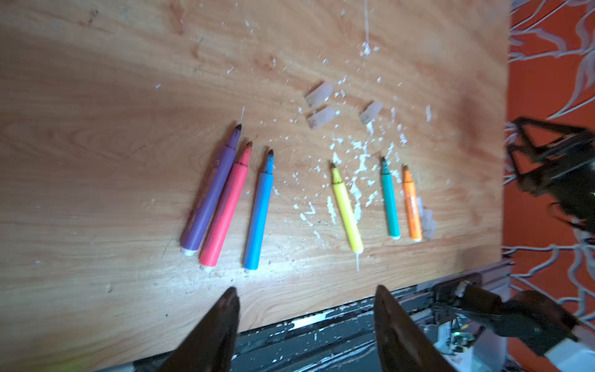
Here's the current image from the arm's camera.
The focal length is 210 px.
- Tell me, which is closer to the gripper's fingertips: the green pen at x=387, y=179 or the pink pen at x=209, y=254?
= pink pen
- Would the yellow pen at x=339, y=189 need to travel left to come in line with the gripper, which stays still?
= Yes
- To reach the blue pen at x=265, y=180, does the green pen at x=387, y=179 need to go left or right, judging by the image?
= left
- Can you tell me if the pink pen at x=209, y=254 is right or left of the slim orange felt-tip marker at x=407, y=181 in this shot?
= left
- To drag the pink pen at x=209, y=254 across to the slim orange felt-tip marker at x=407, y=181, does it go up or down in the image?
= up
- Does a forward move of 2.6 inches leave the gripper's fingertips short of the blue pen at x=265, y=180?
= Yes
